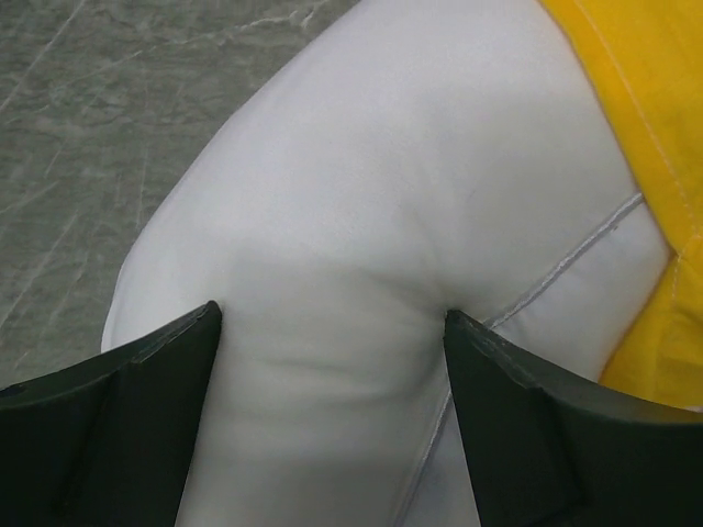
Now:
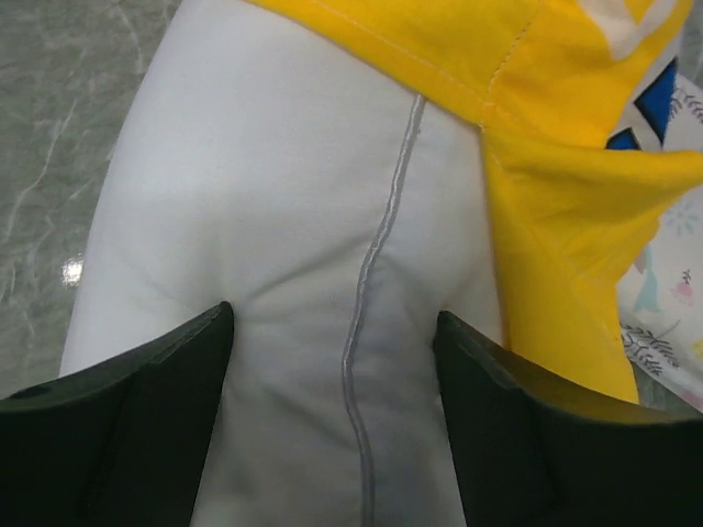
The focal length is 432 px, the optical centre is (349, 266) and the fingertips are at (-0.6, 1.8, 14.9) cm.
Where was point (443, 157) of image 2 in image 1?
[622, 264]
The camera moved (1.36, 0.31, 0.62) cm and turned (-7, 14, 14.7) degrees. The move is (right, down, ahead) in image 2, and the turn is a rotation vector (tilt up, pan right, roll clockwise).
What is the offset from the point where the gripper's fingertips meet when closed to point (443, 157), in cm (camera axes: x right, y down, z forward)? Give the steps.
In image 1: (622, 264)
Lens distortion: small, but the parallax is too slight for a reliable depth
Estimated depth: about 13.3 cm
Right of the camera = (x - centre x) * depth / focal length = (443 - 349) * 13.3 / 432 = 2.9 cm
Down from the camera = (y - centre y) * depth / focal length = (157 - 266) * 13.3 / 432 = -3.4 cm
Offset = (right, down, depth) - fingertips = (2.9, -3.4, 13.3) - (-0.6, 1.8, 14.9) = (3.5, -5.2, -1.6) cm
Would the fingertips close on that exact spot? no
